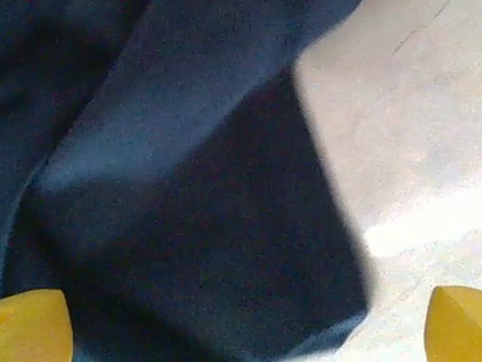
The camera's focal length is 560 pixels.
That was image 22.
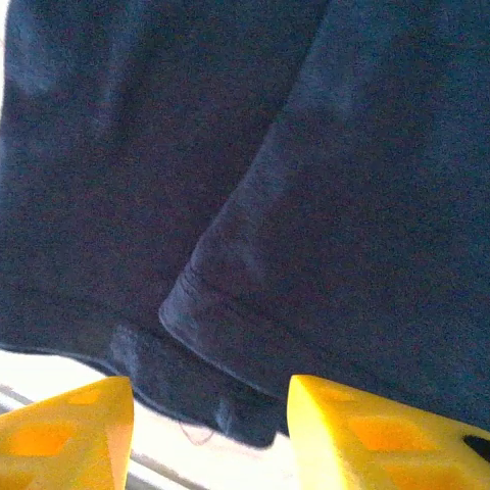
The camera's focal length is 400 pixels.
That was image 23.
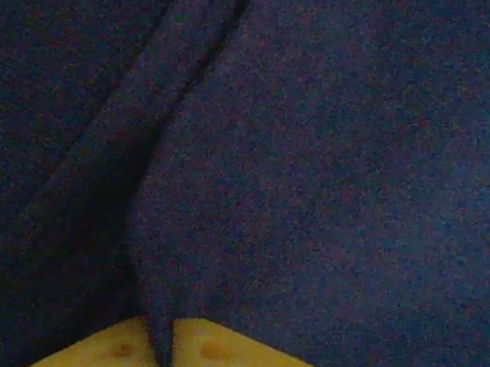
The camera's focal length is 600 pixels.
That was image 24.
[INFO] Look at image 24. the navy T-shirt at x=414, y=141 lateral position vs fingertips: 4.1 cm right
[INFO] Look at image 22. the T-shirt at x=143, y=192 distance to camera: 16.5 cm
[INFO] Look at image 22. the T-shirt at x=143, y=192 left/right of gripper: Left
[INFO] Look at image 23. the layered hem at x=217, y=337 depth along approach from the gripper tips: 4.5 cm
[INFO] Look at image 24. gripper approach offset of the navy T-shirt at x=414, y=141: 1.8 cm
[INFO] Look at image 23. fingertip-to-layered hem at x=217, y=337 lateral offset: 0.4 cm right
